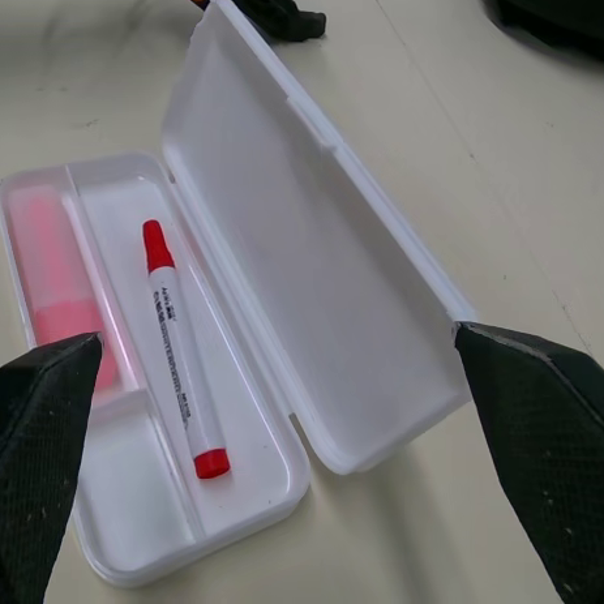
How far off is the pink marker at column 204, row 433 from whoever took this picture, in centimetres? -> 20.5 centimetres
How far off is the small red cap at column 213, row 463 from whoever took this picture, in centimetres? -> 19.8 centimetres
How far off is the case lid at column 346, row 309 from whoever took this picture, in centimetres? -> 18.3 centimetres
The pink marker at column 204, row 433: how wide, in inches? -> 0.5 inches
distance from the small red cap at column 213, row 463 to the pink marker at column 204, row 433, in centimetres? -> 1.3 centimetres
